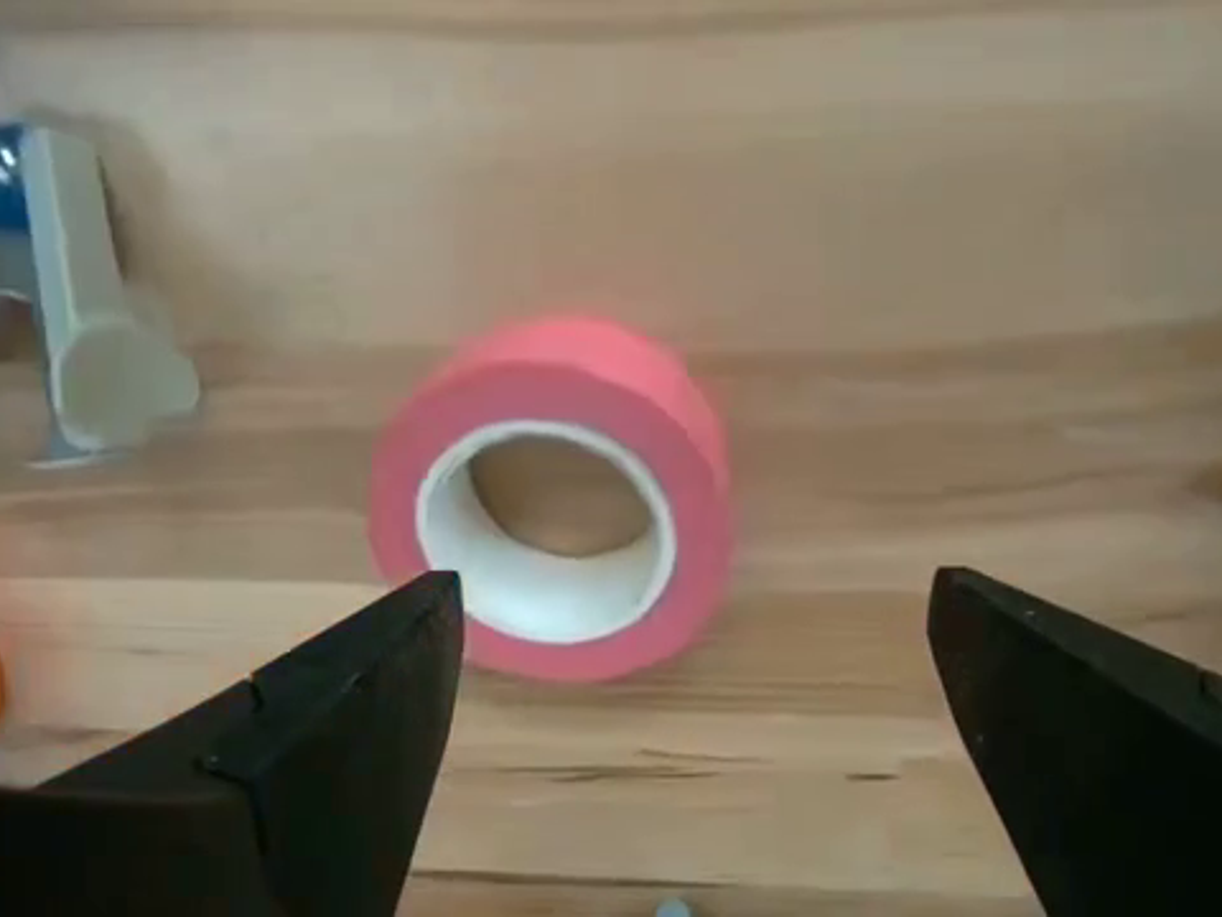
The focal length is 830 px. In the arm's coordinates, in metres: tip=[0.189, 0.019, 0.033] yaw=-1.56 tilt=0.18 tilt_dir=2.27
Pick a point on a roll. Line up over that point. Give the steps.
Roll: pixel (579, 620)
Where the gripper would land: (731, 431)
Error right in the picture ≈ -0.028 m
Error up in the picture ≈ -0.040 m
Picture right, in the arm's axes = (cos(yaw), sin(yaw)) = (cos(-1.56), sin(-1.56)) = (0.011, -1.000)
Picture up, in the arm's axes = (-sin(yaw), cos(yaw)) = (1.000, 0.011)
Move = error right * picture right + error up * picture up = -0.028 * (0.011, -1.000) + (-0.040) * (1.000, 0.011) = (-0.040, 0.028) m
Goal = tip + move = (0.189, 0.019) + (-0.040, 0.028) = (0.149, 0.047) m
Distance to move = sqrt((-0.040)^2 + 0.028^2) = 0.049 m
Lined up already (within 0.02 m)? 0.049 >= 0.02, so no
